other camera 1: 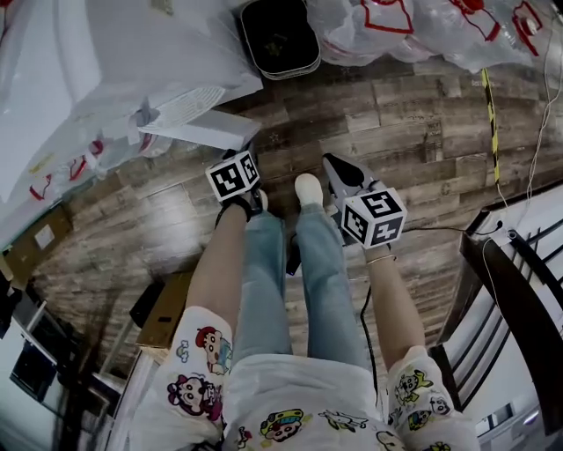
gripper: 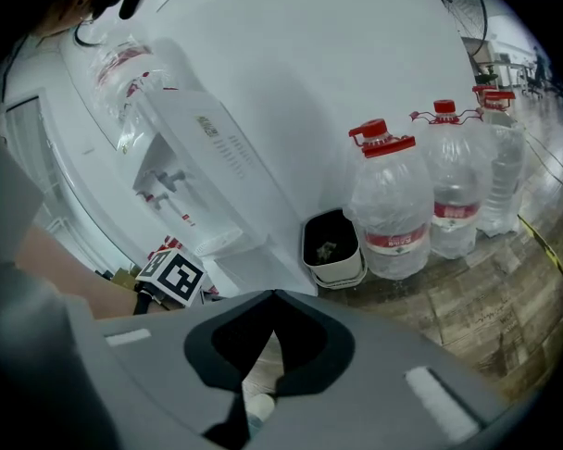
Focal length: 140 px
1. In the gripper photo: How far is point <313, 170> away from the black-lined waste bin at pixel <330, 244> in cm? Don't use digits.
twenty-eight centimetres
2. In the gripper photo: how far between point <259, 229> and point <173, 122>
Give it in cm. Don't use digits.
thirty centimetres
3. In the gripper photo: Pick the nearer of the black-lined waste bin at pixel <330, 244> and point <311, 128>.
point <311, 128>
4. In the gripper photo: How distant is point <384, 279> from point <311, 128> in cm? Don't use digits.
sixty-one centimetres
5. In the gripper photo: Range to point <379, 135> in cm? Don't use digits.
twenty-five centimetres
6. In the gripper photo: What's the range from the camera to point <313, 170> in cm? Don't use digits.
forty-nine centimetres
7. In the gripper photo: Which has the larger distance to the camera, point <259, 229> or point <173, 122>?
point <259, 229>
